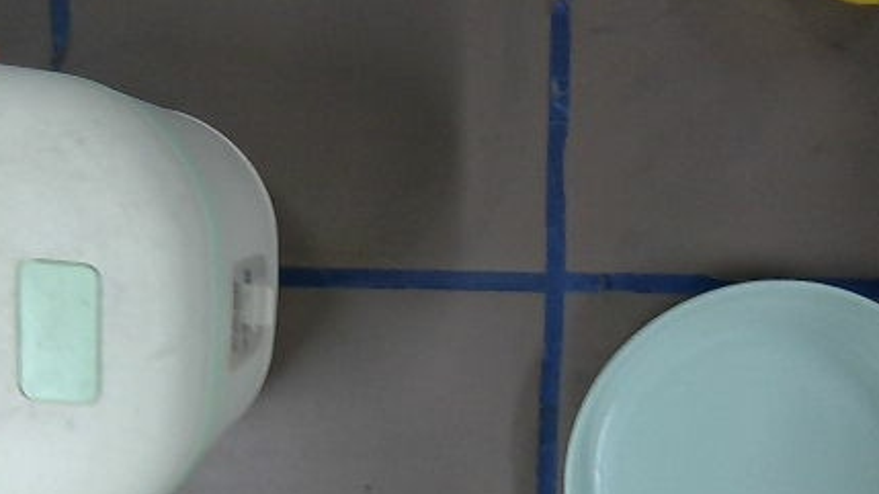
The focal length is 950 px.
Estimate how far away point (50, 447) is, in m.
0.298
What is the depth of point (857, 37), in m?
0.429
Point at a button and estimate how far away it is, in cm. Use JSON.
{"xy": [58, 292], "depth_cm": 28.7}
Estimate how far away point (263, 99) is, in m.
0.448
